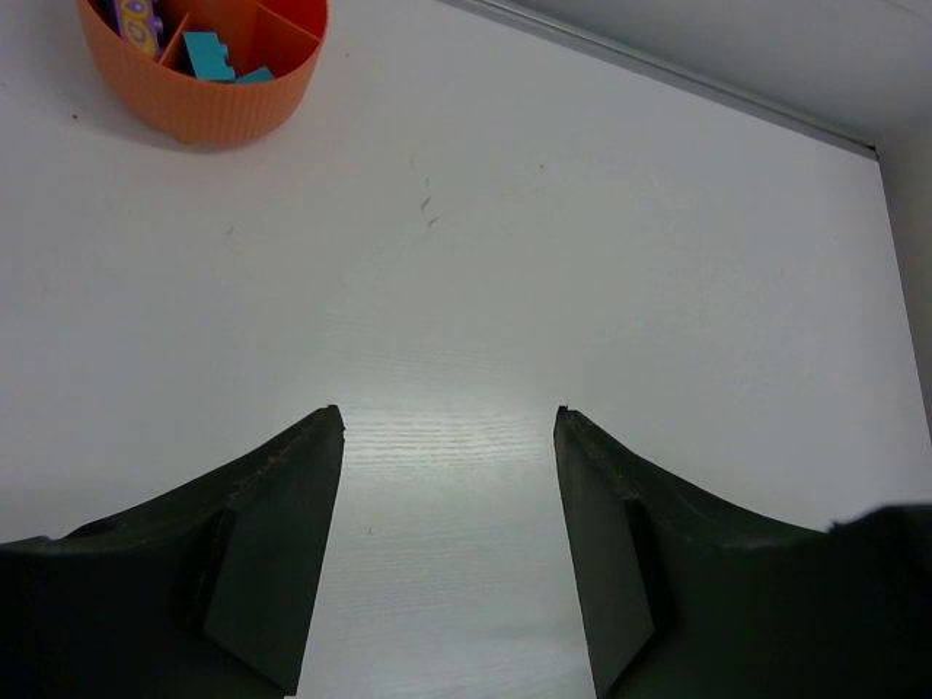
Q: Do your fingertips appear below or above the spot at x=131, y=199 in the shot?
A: below
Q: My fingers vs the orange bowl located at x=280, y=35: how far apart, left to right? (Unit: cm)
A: left by 11.7 cm
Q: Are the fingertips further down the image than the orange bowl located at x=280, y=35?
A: yes
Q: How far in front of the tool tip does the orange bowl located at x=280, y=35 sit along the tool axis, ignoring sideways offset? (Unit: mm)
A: approx. 320 mm
